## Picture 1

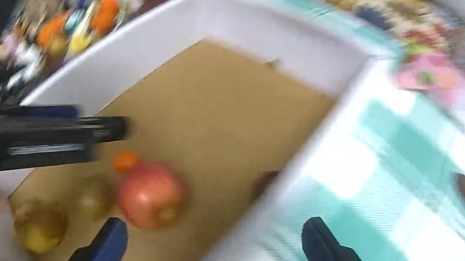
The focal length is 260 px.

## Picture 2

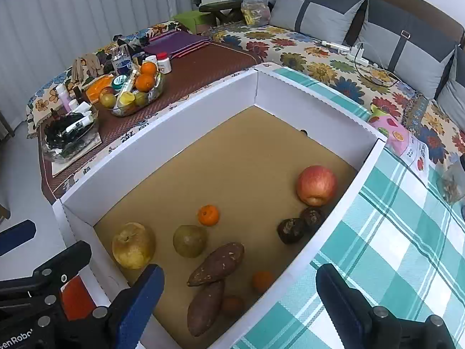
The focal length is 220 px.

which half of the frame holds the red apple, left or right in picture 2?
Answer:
right
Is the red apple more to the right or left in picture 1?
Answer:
left
